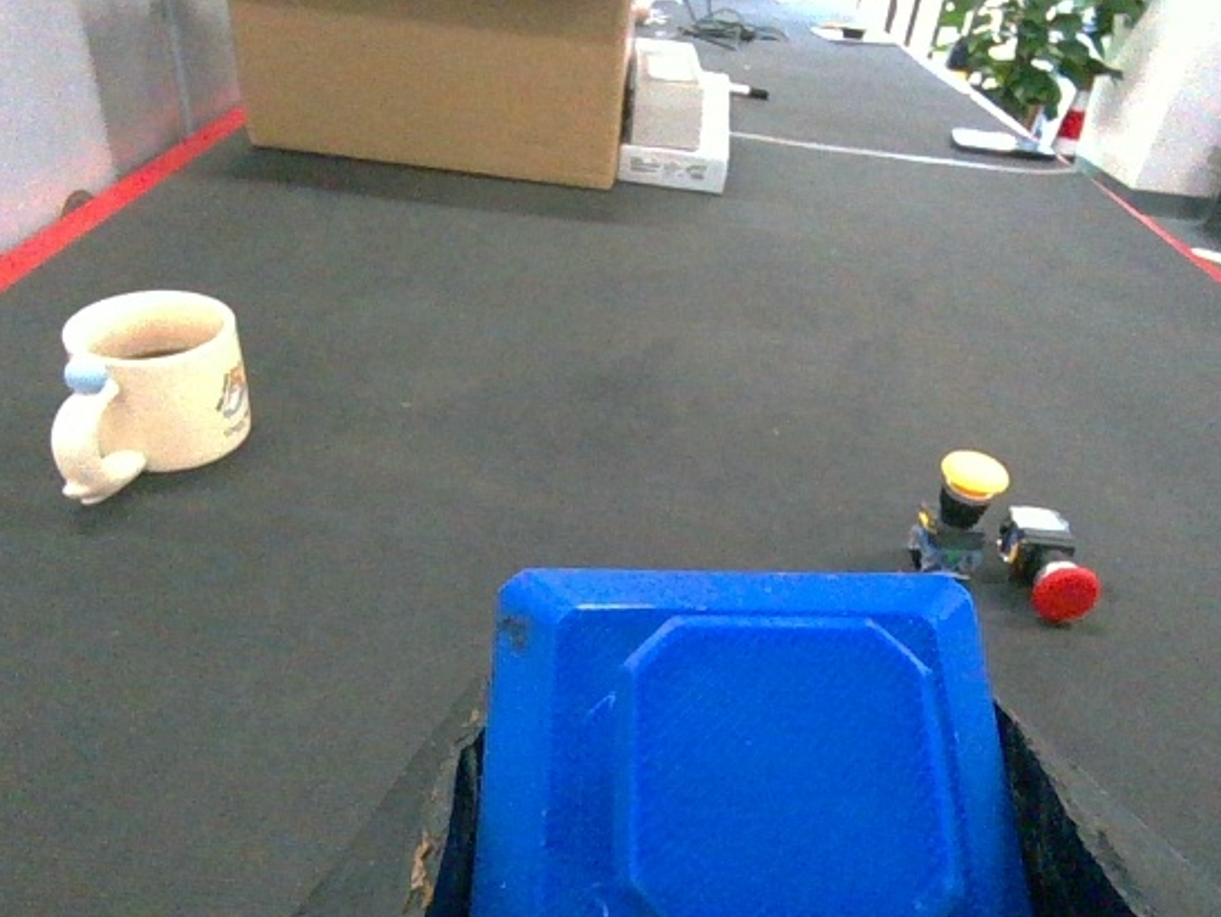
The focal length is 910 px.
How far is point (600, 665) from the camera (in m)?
0.078
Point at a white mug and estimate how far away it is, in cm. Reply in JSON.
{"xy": [153, 385], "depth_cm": 53.8}
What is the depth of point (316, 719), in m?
0.442
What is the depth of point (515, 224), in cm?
101.1
